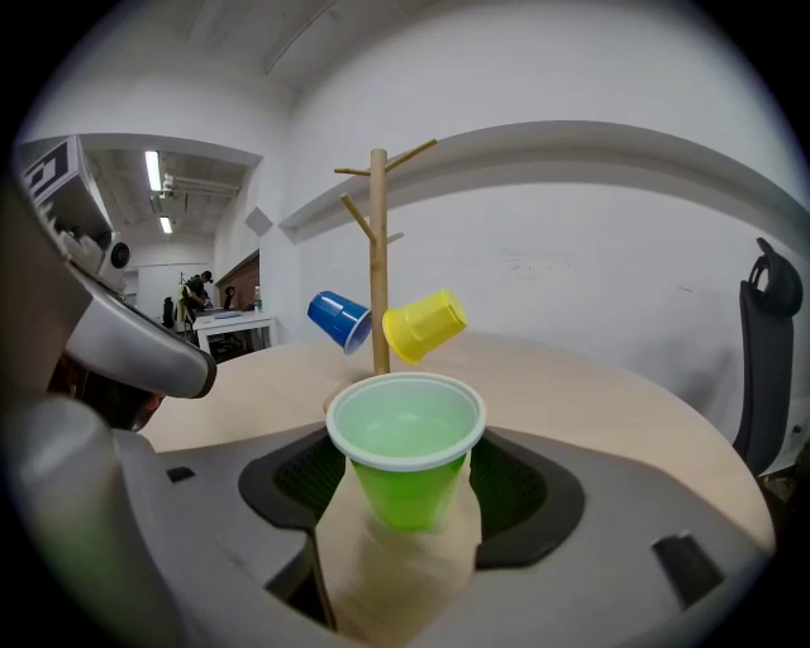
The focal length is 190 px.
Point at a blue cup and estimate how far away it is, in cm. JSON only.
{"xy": [344, 320], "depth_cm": 22.3}
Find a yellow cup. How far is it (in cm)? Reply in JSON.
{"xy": [423, 324], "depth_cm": 19.2}
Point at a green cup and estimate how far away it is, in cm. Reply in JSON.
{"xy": [406, 430], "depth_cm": 11.1}
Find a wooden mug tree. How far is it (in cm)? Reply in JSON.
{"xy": [375, 228], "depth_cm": 20.6}
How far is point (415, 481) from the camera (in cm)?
7.0
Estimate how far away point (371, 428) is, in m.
0.109
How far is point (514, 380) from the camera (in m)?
0.319
